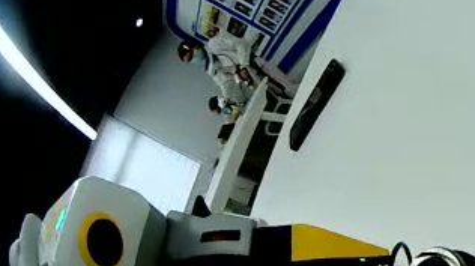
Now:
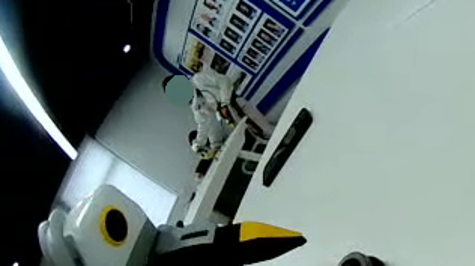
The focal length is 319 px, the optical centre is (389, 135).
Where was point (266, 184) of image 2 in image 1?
[294, 148]
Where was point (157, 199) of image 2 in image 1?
[180, 169]
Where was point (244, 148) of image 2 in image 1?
[266, 109]
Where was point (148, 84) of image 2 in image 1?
[166, 53]
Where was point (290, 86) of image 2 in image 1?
[312, 42]
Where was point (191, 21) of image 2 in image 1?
out of view
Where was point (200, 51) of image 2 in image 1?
[215, 17]
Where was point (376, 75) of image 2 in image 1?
[421, 16]
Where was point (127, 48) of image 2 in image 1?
[139, 22]
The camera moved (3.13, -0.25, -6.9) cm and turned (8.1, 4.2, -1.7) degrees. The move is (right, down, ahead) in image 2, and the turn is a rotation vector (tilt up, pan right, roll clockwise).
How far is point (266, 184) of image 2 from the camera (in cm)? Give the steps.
Same point in image 1: (294, 148)
Lens distortion: too large to triangulate
Estimated depth ≈ 54.2 cm
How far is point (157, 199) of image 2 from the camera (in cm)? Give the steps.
Same point in image 1: (180, 169)
Lens distortion: too large to triangulate
Estimated depth ≈ 313.3 cm
